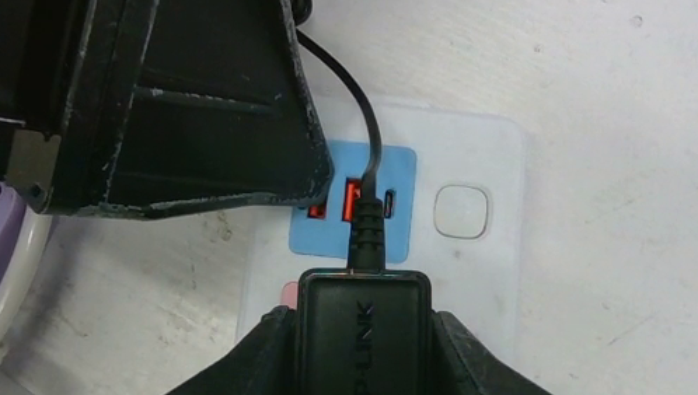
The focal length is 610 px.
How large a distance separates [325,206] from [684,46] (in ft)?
0.480

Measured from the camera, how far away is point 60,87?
9.8 centimetres

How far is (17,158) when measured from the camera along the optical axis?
0.302 ft

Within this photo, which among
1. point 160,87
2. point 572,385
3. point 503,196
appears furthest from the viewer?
point 572,385

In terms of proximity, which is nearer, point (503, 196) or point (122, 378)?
point (503, 196)

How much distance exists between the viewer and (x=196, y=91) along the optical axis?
0.126 metres

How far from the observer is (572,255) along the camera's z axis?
0.661 ft

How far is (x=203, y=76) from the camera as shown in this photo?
12.6cm

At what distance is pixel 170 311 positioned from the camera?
0.197 m

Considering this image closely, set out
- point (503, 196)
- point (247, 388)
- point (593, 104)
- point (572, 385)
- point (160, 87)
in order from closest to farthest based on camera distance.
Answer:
1. point (247, 388)
2. point (160, 87)
3. point (503, 196)
4. point (572, 385)
5. point (593, 104)

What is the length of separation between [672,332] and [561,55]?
103mm

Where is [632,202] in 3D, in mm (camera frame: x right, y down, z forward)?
(98, 2, 206)

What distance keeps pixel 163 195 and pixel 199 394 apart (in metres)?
0.049

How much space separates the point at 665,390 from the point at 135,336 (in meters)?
0.174

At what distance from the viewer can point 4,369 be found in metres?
0.193

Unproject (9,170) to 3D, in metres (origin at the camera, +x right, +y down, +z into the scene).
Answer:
(-0.050, -0.004, 0.092)

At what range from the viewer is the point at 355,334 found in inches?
4.40

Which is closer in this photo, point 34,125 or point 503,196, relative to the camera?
point 34,125

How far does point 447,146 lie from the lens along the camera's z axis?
0.560 feet

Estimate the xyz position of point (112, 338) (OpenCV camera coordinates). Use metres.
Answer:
(-0.076, 0.045, 0.195)

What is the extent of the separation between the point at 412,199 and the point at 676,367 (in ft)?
0.362

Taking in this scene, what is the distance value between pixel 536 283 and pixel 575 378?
0.034 metres
